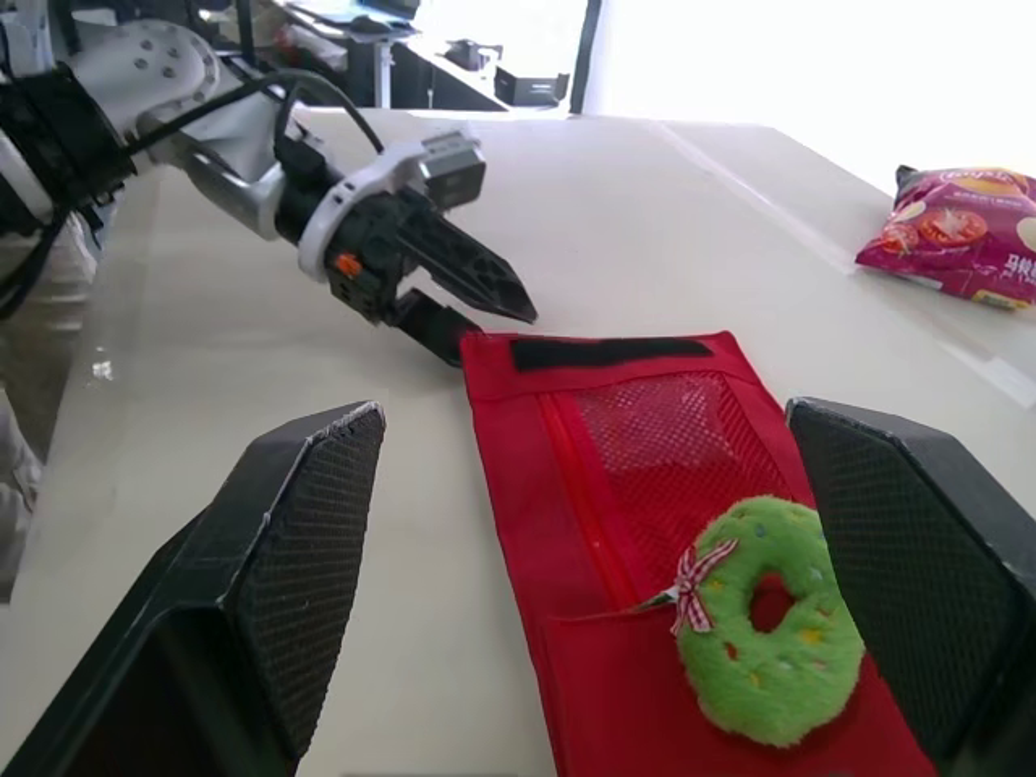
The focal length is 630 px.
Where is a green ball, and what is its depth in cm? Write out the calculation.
Position in the image: (771, 687)
Edges: (723, 514), (802, 736)
Size in the image = sqrt((802 - 723)**2 + (736 - 514)**2) = 236 px
Actual size ~ 7.1 cm
Distance = focal length * actual size / size in the image = 630 * 7.1 / 236 = 19.0 cm
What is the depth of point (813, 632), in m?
0.190
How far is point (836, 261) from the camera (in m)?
0.549
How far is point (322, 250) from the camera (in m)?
0.325
